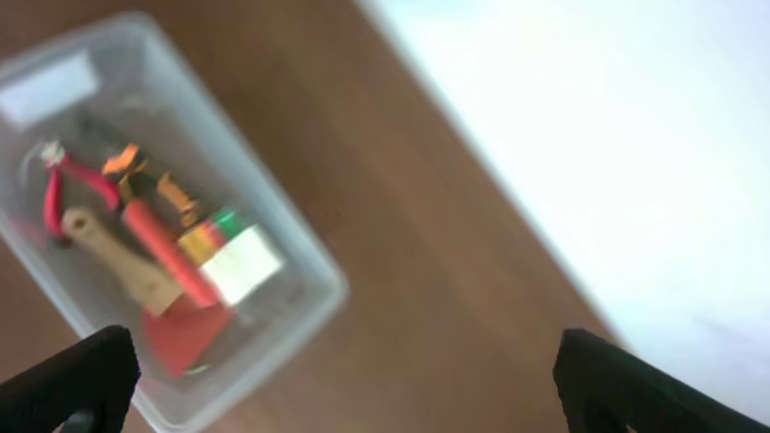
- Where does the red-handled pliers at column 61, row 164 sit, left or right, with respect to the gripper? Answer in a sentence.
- The side of the gripper that the red-handled pliers at column 61, row 164 is on is the left.
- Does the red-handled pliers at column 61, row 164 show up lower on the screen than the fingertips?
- No.
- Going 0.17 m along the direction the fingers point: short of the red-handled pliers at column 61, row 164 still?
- yes
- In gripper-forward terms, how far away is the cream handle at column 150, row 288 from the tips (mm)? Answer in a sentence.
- Along the tool axis, the cream handle at column 150, row 288 sits beyond the tool tip by 271 mm.
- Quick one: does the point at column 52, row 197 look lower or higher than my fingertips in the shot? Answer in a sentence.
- In the shot, the point at column 52, row 197 appears higher than the fingertips.
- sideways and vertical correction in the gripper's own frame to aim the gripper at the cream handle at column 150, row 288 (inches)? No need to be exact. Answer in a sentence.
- In the gripper frame, pointing the fingers straight at the cream handle at column 150, row 288 calls for a shift of 7 in to the left and 8 in down.
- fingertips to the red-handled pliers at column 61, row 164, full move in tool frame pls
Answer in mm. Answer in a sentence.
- Using the gripper's own axes, the move from the fingertips to the red-handled pliers at column 61, row 164 is 280 mm to the left, 87 mm down and 329 mm forward.
